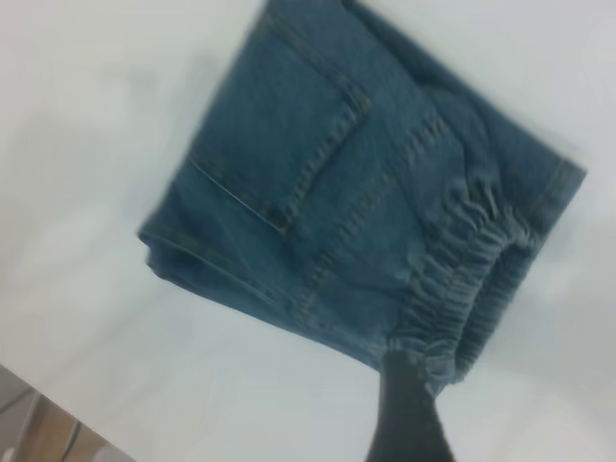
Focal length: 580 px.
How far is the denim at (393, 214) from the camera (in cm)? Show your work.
Actual size: about 27.1 cm
Edge pixels: (207, 112), (519, 283)
Size in pixels = sqrt((519 - 207)^2 + (283 - 112)^2) = 356 px
Distance = focal length * actual size / size in pixels = 580 * 27.1 / 356 = 44.2 cm
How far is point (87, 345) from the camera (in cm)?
50.8
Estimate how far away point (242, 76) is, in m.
0.47
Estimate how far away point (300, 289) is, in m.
0.45
